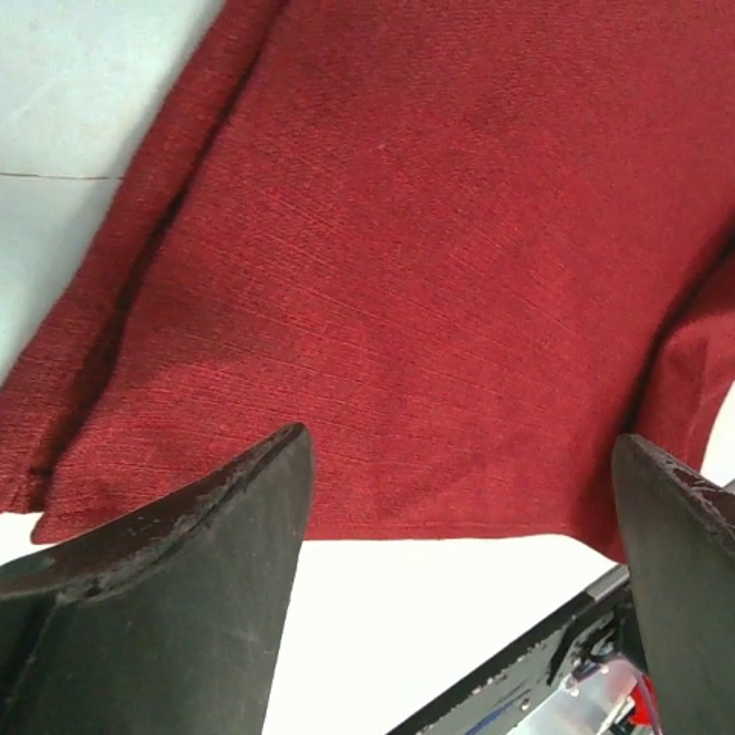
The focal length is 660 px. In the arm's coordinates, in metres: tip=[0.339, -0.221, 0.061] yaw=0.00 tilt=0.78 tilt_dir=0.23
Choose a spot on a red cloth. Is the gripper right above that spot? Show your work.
Red cloth: pixel (446, 244)
Where the gripper would land: (328, 346)
Gap right in the picture ≈ 0.042 m
Gap up in the picture ≈ 0.015 m
Picture right, in the arm's axes = (cos(yaw), sin(yaw)) = (cos(0.00), sin(0.00)) = (1.000, 0.000)
Picture up, in the arm's axes = (-sin(yaw), cos(yaw)) = (0.000, 1.000)
Move = gap right · picture right + gap up · picture up = 0.042 · (1.000, 0.000) + 0.015 · (0.000, 1.000) = (0.042, 0.015) m
Goal = tip + move = (0.339, -0.221) + (0.042, 0.015) = (0.381, -0.206) m
Length of the move = √(0.042² + 0.015²) = 0.045 m
Lined up (within 0.02 m)? 0.045 ≥ 0.02, so no
